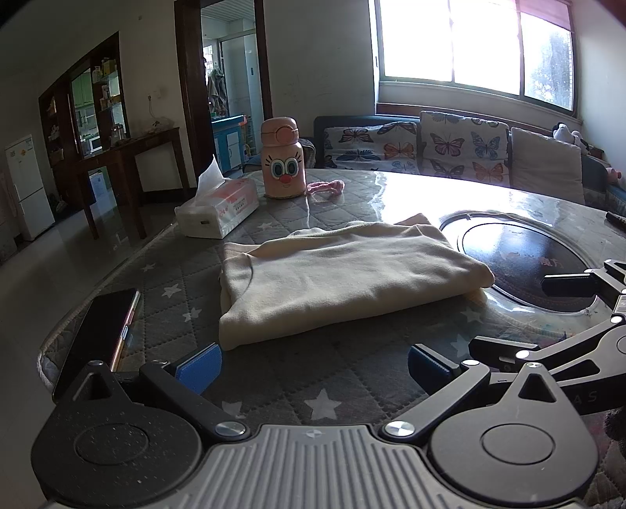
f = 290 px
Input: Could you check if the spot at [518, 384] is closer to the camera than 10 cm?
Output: Yes.
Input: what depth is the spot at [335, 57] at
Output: 164.7 cm.
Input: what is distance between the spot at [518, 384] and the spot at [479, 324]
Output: 19.6 cm.
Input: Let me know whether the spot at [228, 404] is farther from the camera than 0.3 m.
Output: No.
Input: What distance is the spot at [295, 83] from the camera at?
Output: 182.1 cm.
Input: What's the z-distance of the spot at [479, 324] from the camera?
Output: 24.3 cm.
